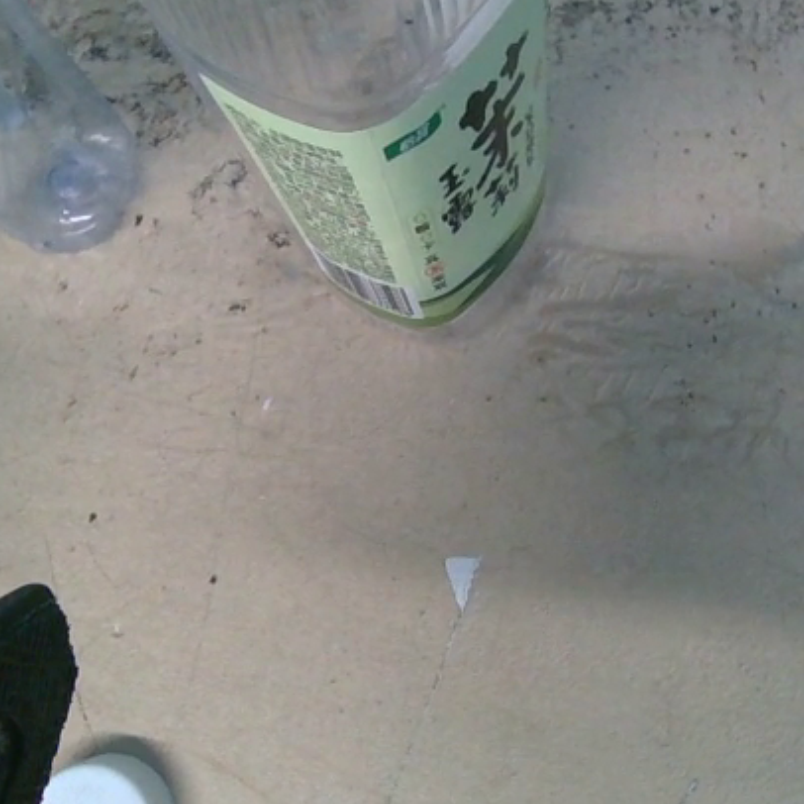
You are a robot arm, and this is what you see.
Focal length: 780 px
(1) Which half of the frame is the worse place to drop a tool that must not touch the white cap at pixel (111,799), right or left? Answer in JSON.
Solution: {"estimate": "left"}
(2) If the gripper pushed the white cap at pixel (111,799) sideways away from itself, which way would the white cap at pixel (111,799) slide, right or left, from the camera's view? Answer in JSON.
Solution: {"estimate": "left"}
